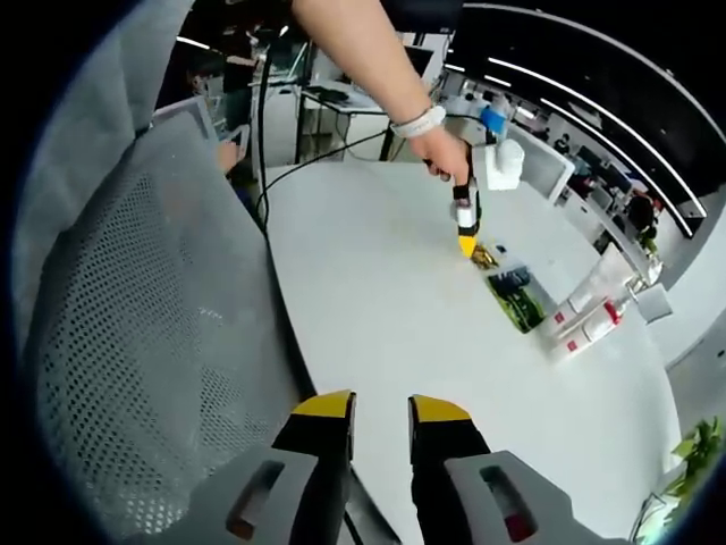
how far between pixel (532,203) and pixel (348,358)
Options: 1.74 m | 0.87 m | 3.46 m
0.87 m
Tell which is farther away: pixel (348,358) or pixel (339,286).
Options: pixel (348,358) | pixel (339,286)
pixel (339,286)
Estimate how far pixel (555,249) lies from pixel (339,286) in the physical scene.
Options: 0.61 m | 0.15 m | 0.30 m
0.61 m
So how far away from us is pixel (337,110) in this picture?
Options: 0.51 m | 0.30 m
0.51 m
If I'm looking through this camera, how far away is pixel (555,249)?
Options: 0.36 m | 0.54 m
0.54 m
